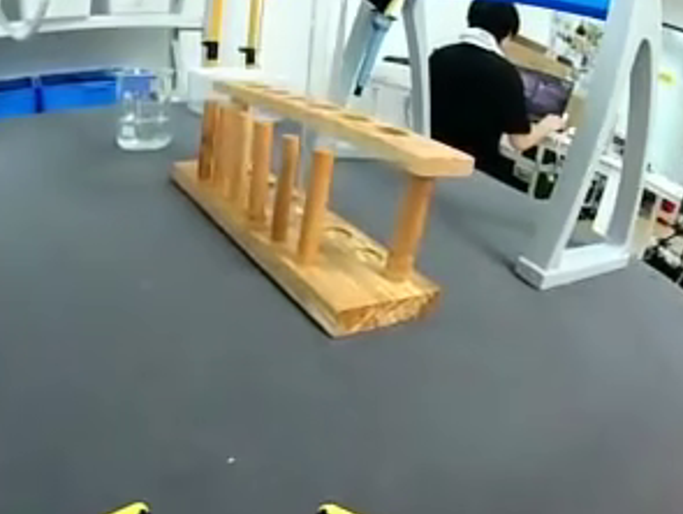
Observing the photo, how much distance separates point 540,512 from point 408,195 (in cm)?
14.6

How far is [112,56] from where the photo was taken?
6.789 ft

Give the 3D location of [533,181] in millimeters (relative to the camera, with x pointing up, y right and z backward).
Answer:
(552, 1353, -3216)

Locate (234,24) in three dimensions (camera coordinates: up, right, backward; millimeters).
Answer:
(1228, -486, -2306)

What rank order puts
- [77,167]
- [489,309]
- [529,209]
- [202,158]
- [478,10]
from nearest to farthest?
[489,309] → [202,158] → [77,167] → [529,209] → [478,10]

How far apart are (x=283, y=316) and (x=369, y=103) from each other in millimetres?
2871

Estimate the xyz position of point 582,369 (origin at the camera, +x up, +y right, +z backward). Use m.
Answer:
(-0.054, 0.133, -0.236)

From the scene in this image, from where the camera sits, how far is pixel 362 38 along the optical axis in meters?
0.49

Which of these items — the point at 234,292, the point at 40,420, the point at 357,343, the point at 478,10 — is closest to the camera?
the point at 40,420

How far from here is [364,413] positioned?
17.9 centimetres

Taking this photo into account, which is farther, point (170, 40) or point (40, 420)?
point (170, 40)

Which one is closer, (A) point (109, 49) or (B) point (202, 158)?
(B) point (202, 158)

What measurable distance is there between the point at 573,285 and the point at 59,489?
343 mm

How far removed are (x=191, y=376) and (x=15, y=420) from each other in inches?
2.78

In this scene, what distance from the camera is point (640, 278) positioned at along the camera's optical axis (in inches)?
15.30

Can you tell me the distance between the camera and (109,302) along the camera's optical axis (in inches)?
8.43

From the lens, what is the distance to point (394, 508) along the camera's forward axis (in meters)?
0.14

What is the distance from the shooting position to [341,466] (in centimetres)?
15.3

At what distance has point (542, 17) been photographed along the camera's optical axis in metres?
3.66

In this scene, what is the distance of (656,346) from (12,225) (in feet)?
1.46

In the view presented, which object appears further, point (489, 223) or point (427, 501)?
point (489, 223)

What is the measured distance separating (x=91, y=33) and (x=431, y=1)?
7.139 ft

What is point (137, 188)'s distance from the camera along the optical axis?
1.194 feet
